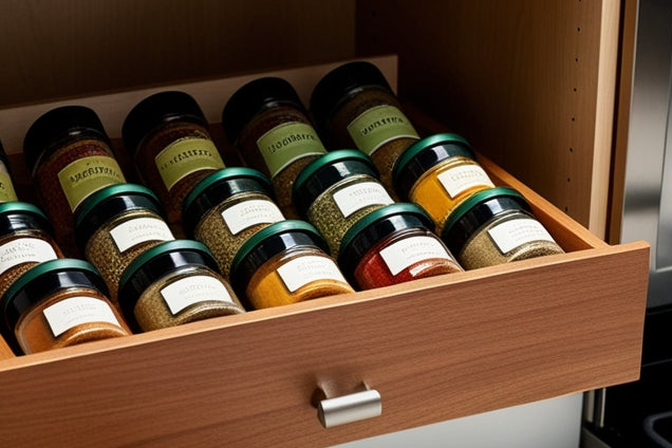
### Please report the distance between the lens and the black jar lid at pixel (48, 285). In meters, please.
0.967 m

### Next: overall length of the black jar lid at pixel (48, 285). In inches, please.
1.9 in

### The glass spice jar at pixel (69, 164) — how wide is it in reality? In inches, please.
2.0 in

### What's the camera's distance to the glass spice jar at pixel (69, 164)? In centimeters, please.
108.1 cm

